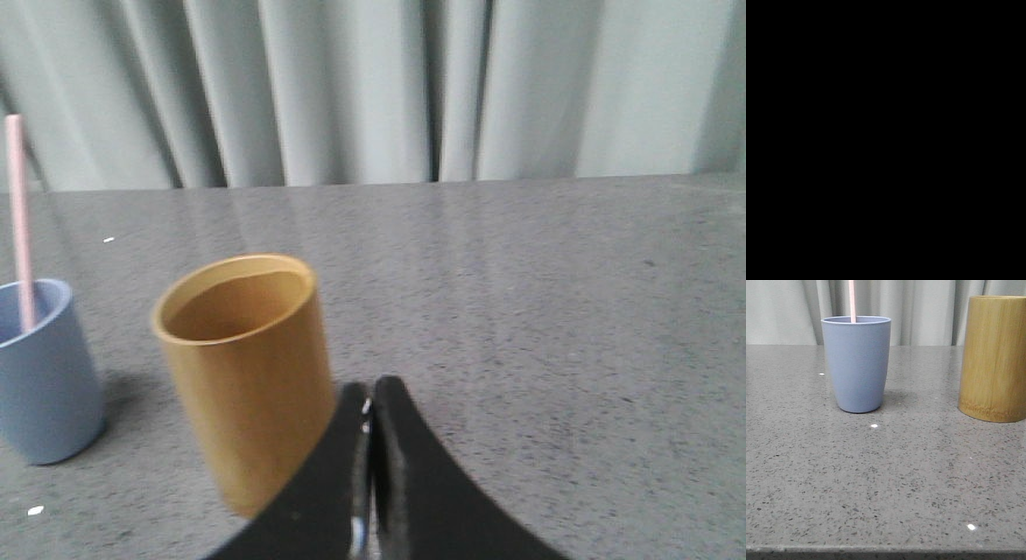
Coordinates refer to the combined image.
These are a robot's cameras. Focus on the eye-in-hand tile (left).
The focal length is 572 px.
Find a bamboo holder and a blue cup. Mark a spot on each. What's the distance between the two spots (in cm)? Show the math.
Bamboo holder: at (247, 373), depth ≈ 27.0 cm
Blue cup: at (46, 373), depth ≈ 34.3 cm
Gap in the image plane ≈ 13.5 cm
Depth gap = 34.3 - 27.0 = 7.3 cm
Total distance = sqrt(gap in the image plane^2 + depth gap^2) = sqrt(13.5^2 + 7.3^2) = 15.3 cm
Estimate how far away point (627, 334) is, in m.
0.425
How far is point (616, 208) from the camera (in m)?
0.589
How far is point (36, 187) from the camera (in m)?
0.819
